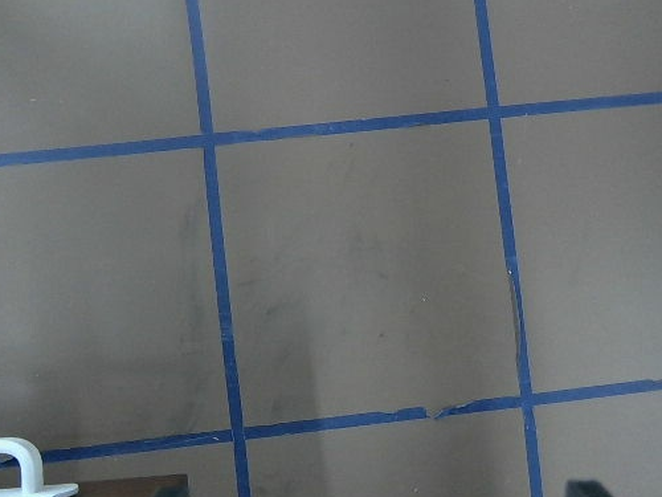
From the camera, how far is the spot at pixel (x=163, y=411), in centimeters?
Roughly 48.8 centimeters.
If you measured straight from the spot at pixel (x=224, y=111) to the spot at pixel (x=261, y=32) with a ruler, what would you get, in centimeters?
Somewhere around 7.2 centimeters.
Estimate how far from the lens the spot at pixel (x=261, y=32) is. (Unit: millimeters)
Estimated at 507 millimeters.
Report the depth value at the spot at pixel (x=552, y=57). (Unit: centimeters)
Depth: 51.7 centimeters.
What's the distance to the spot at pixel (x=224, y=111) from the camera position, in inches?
It's about 19.8 inches away.
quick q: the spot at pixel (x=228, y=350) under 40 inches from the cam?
yes
